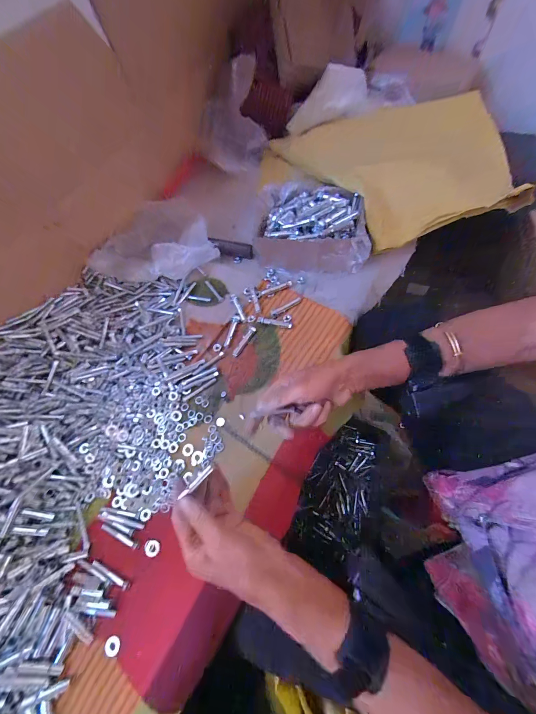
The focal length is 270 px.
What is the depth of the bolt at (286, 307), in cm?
45.4
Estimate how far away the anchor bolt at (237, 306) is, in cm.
46.7
